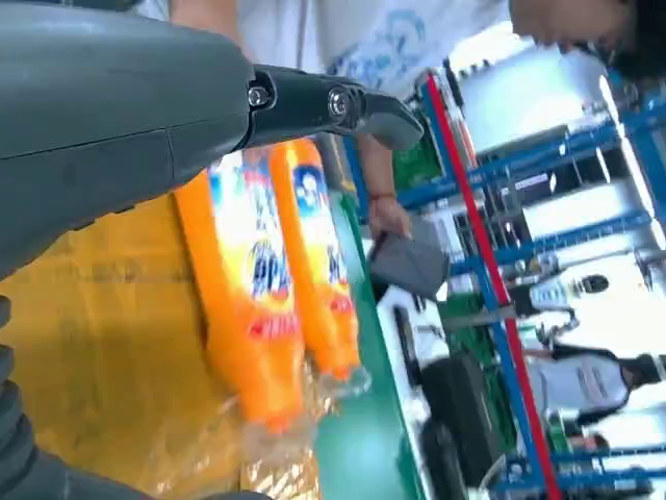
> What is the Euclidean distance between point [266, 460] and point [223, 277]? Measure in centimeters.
Estimated: 17.1 cm.
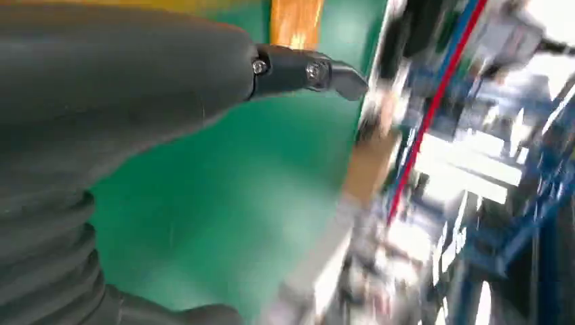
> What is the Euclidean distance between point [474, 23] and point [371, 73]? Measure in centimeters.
Estimated: 134.2 cm.
